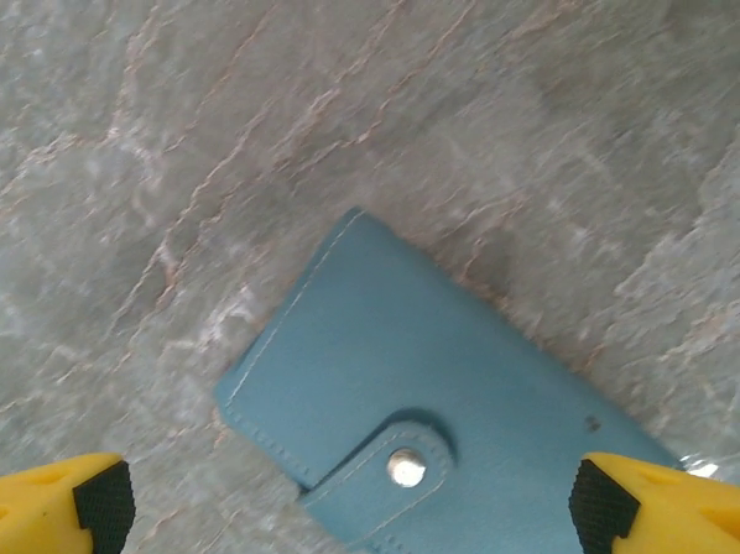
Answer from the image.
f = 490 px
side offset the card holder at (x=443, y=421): 2.5 cm to the right
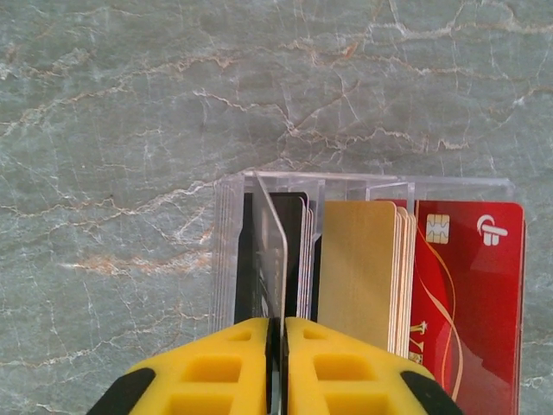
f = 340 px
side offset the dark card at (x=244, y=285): 1.4 cm to the left
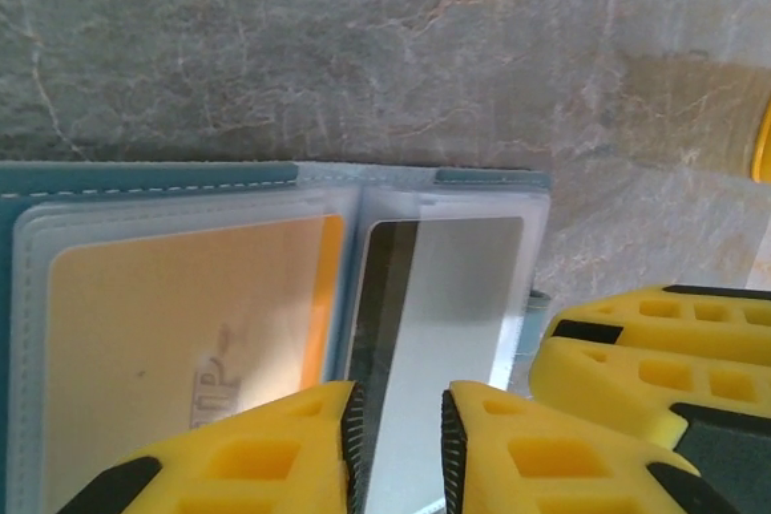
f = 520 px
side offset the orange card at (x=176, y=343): 3.6 cm to the left
